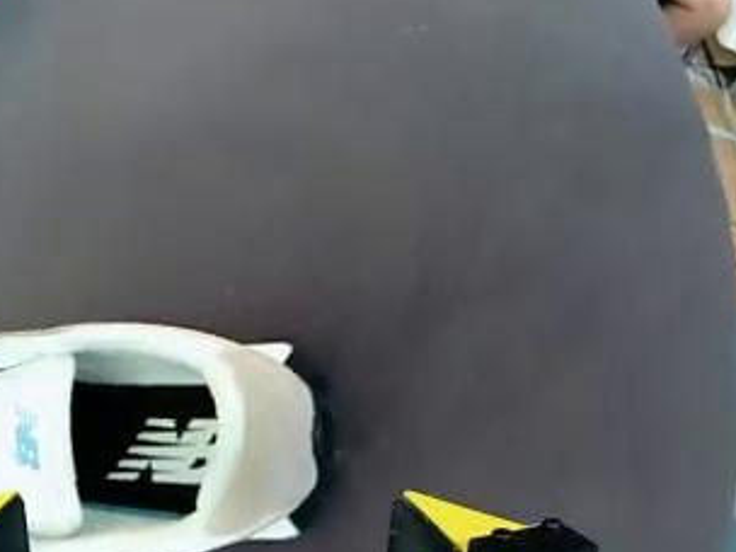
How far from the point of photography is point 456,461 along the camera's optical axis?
0.807 ft

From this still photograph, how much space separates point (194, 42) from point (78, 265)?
0.179m

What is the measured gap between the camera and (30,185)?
0.885ft

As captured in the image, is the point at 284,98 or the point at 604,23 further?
the point at 604,23

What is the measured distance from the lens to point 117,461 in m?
0.185

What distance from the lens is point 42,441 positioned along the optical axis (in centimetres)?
14.4

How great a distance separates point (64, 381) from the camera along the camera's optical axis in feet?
0.498

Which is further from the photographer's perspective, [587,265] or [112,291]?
[587,265]

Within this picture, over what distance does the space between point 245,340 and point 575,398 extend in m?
0.183

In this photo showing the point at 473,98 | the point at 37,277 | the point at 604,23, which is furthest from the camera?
the point at 604,23

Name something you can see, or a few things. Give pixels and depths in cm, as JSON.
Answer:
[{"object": "white shoe", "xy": [1, 444], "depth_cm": 14.3}]

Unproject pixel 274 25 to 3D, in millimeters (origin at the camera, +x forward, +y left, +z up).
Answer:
(330, 55, 178)

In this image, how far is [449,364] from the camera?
26.2 cm

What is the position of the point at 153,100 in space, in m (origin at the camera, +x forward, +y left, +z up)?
(0.299, 0.133, 0.117)

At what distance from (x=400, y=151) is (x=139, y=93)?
17.4 centimetres

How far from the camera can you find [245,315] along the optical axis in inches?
10.16

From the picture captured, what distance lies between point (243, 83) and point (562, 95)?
223 mm

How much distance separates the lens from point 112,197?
0.894 ft
